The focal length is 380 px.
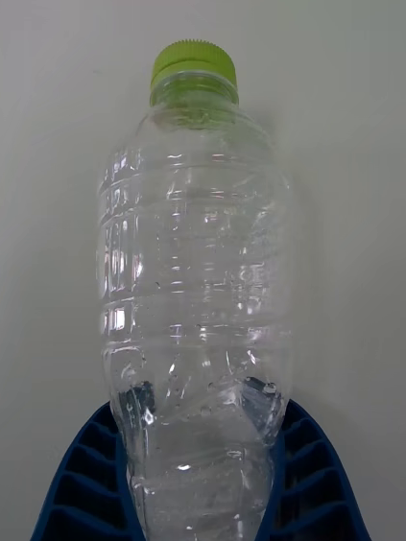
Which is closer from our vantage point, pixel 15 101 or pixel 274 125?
pixel 274 125

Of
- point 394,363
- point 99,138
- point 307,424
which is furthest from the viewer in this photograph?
point 99,138

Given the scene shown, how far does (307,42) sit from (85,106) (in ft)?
0.403

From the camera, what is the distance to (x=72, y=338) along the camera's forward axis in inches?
6.67

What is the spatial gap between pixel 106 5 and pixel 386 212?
0.215 meters

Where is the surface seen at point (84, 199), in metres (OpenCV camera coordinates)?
(-0.060, -0.036, 0.193)

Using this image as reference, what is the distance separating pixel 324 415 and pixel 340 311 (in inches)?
1.54

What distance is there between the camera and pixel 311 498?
0.094 metres

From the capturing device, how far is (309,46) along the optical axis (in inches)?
7.43

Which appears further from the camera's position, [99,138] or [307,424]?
[99,138]

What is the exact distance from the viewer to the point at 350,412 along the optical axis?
0.133 m

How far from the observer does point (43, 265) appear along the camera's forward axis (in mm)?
186

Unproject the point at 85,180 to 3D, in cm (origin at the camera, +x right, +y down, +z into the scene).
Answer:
(-6.1, -4.7, 19.7)

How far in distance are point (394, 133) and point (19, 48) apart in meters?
0.236

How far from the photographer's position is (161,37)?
216 mm

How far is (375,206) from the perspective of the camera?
6.09 inches

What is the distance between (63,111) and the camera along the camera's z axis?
217mm
